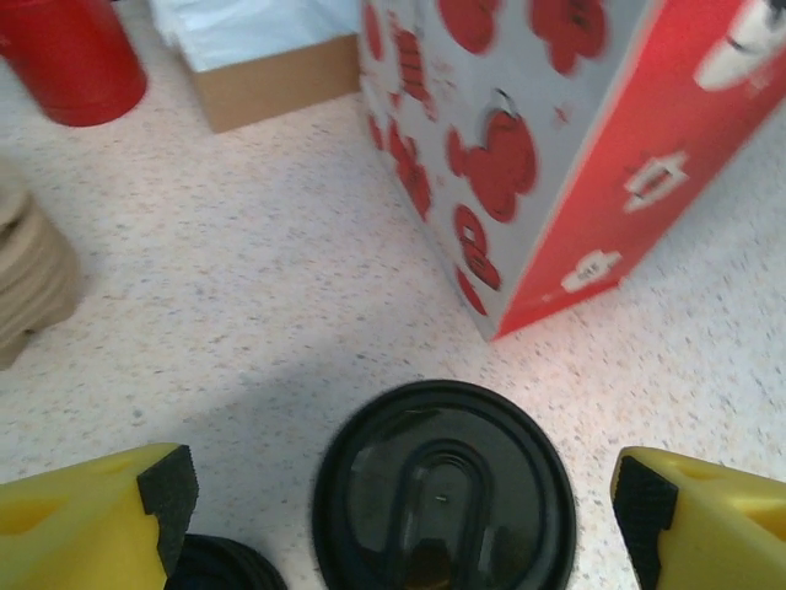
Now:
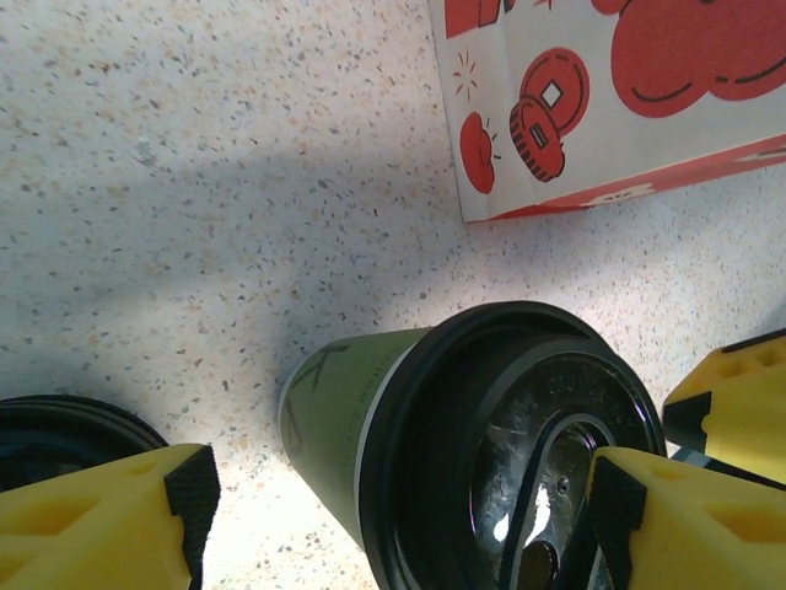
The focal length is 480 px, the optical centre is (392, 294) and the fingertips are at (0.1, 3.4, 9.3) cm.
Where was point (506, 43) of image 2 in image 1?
[440, 213]
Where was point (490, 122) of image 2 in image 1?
[459, 265]
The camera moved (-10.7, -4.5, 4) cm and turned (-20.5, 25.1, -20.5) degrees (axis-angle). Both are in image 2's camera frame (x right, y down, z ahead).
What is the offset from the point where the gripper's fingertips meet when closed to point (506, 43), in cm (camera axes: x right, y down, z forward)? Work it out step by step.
Match in image 1: (440, 213)
Lens distortion: small
With the camera's turn undone = (440, 213) rotated by (20.5, -25.1, 20.5) degrees = (284, -5)
Parallax in x = 284 - 506 = -222 px
Pixels from centre = 284 - 392 = -108 px
Depth = (focal length * move right - pixels from centre * move ahead) / parallax = (480 * (-10.7) - (-108) * 4) / (-222) = (-5136 - (-432)) / (-222) = -4704 / (-222) = 21.2 cm
Right of the camera = (x - centre x) * depth / focal length = (506 - 392) * 21.2 / 480 = 5.0 cm
Down from the camera = (y - centre y) * depth / focal length = (43 - 294) * 21.2 / 480 = -11.1 cm
Offset = (right, down, depth) - fingertips = (5.0, -11.1, 21.2) - (0.1, 3.4, 9.3) = (4.9, -14.5, 11.9) cm
Would the fingertips close on that exact spot? no
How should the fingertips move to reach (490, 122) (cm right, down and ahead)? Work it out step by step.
Match in image 1: (459, 265)
Lens distortion: small
With the camera's turn undone = (459, 265) rotated by (20.5, -25.1, 20.5) degrees = (284, 67)
Parallax in x = 284 - 490 = -206 px
Pixels from centre = 284 - 392 = -108 px
Depth = (focal length * move right - pixels from centre * move ahead) / parallax = (480 * (-10.7) - (-108) * 4) / (-206) = (-5136 - (-432)) / (-206) = -4704 / (-206) = 22.8 cm
Right of the camera = (x - centre x) * depth / focal length = (490 - 392) * 22.8 / 480 = 4.7 cm
Down from the camera = (y - centre y) * depth / focal length = (122 - 294) * 22.8 / 480 = -8.2 cm
Offset = (right, down, depth) - fingertips = (4.7, -8.2, 22.8) - (0.1, 3.4, 9.3) = (4.6, -11.6, 13.5) cm
Would the fingertips close on that exact spot? no
